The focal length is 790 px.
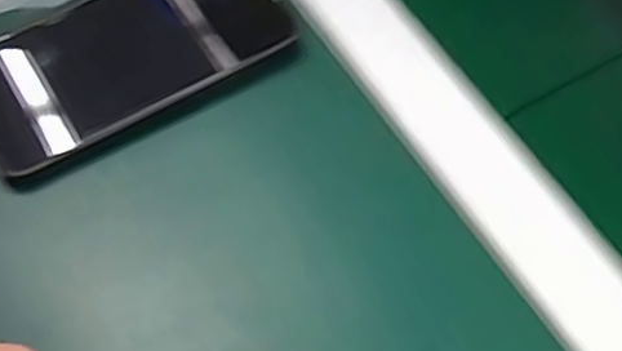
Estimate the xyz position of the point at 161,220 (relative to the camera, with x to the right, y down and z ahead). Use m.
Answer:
(-0.084, 0.025, 0.438)

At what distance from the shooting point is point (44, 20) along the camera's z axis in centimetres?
40.2

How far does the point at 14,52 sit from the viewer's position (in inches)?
14.86

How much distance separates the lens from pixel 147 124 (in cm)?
37.4

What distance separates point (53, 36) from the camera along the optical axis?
0.394 metres

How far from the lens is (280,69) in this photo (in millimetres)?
399

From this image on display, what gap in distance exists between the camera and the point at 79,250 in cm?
44.6

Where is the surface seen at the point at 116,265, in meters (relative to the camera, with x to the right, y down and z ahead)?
(-0.113, 0.052, 0.455)

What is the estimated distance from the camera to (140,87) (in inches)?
16.26

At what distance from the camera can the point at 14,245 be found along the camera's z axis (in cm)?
43.4

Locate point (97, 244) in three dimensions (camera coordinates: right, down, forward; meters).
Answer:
(-0.121, 0.039, 0.439)

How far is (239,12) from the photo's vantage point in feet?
1.352

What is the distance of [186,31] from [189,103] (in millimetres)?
48
